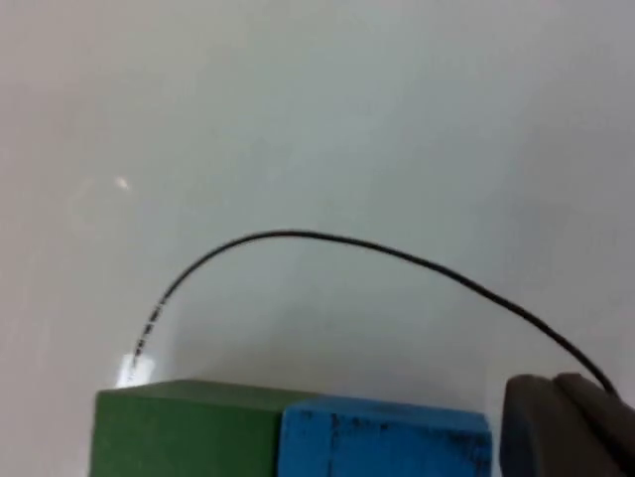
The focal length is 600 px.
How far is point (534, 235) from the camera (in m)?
0.193
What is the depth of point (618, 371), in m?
0.182
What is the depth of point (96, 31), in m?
0.244
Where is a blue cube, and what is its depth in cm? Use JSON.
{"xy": [331, 436], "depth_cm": 14.5}
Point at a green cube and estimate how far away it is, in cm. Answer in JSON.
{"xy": [175, 427], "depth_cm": 15.3}
